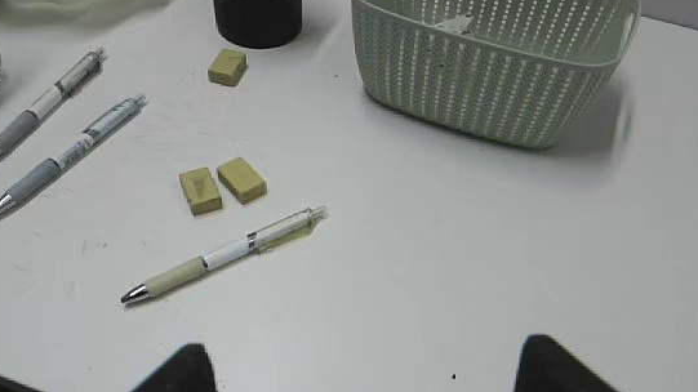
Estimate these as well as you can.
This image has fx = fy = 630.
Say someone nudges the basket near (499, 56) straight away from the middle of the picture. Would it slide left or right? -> Right.
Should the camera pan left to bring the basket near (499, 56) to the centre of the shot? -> No.
